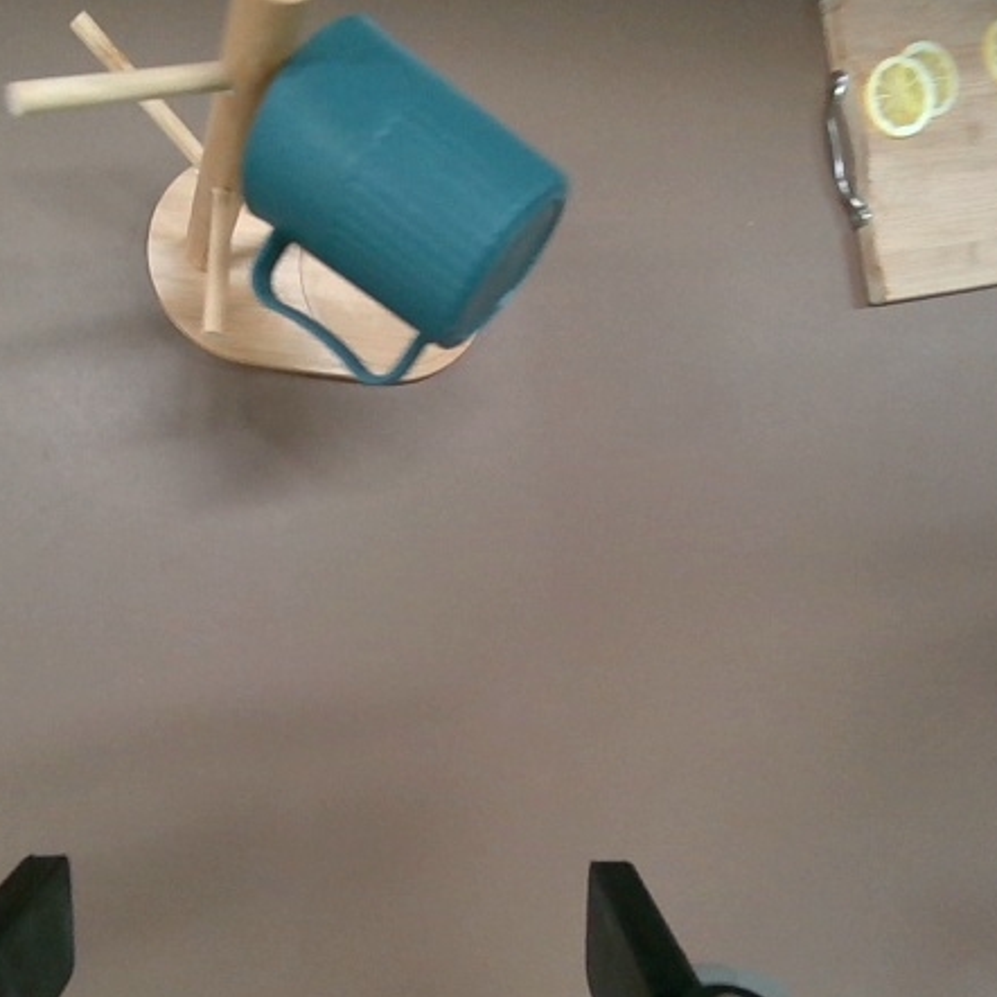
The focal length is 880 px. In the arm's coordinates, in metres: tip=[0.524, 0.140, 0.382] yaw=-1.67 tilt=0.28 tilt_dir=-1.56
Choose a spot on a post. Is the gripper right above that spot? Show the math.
Post: pixel (253, 62)
Going straight down, the gripper lands at: (202, 616)
Offset right in the image ≈ 0.008 m
Offset up in the image ≈ 0.219 m
Image right, in the arm's axes = (cos(yaw), sin(yaw)) = (cos(-1.67), sin(-1.67)) = (-0.099, -0.995)
Image up, in the arm's axes = (-sin(yaw), cos(yaw)) = (0.995, -0.099)
Move = offset right * image right + offset up * image up = 0.008 * (-0.099, -0.995) + 0.219 * (0.995, -0.099) = (0.217, -0.030) m
Target = tip + move = (0.524, 0.140) + (0.217, -0.030) = (0.741, 0.110) m
Length of the move = sqrt(0.217^2 + (-0.030)^2) = 0.219 m
Lined up (within 0.02 m)? 0.219 >= 0.02, so no
